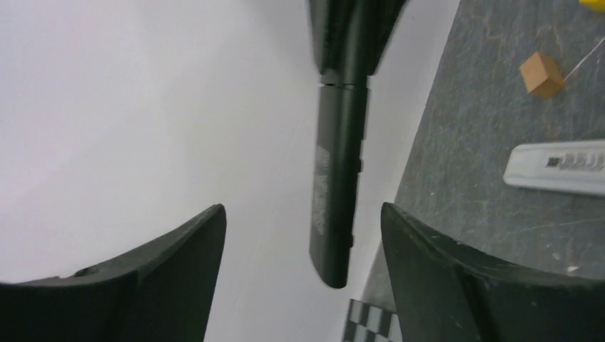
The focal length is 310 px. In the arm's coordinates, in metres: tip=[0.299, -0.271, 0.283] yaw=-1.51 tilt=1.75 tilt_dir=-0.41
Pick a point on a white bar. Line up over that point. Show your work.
White bar: at (563, 167)
Going straight down, the gripper lands at: (316, 214)
Error right in the picture: about 0.061 m
Error up in the picture: about 0.136 m
Picture right, in the arm's axes = (cos(yaw), sin(yaw)) = (cos(-1.51), sin(-1.51)) = (0.061, -0.998)
Picture up, in the arm's axes = (-sin(yaw), cos(yaw)) = (0.998, 0.061)
Move = error right * picture right + error up * picture up = 0.061 * (0.061, -0.998) + 0.136 * (0.998, 0.061) = (0.139, -0.053) m
New position = tip + move = (0.299, -0.271) + (0.139, -0.053) = (0.438, -0.324) m
Distance to move = sqrt(0.139^2 + (-0.053)^2) = 0.149 m
Lined up before the move (within 0.02 m)? 0.149 >= 0.02, so no
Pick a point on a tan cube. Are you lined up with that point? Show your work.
Tan cube: at (543, 75)
Going straight down, the gripper lands at: (316, 214)
Error right in the picture: about 0.141 m
Error up in the picture: about 0.226 m
Picture right, in the arm's axes = (cos(yaw), sin(yaw)) = (cos(-1.51), sin(-1.51)) = (0.061, -0.998)
Picture up, in the arm's axes = (-sin(yaw), cos(yaw)) = (0.998, 0.061)
Move = error right * picture right + error up * picture up = 0.141 * (0.061, -0.998) + 0.226 * (0.998, 0.061) = (0.234, -0.127) m
New position = tip + move = (0.299, -0.271) + (0.234, -0.127) = (0.533, -0.398) m
Distance to move = sqrt(0.234^2 + (-0.127)^2) = 0.266 m
Lined up (within 0.02 m)? 0.266 >= 0.02, so no
